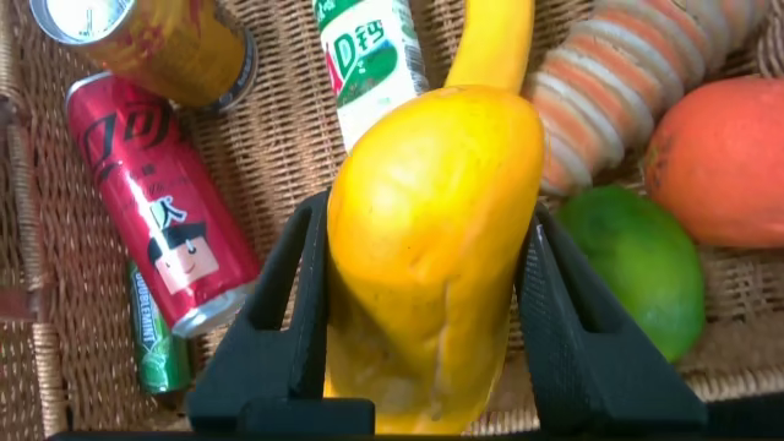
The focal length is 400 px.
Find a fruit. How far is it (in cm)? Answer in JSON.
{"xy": [429, 245], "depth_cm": 9.7}
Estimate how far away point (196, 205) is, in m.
0.211
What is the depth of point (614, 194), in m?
0.176
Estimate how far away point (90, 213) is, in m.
0.237
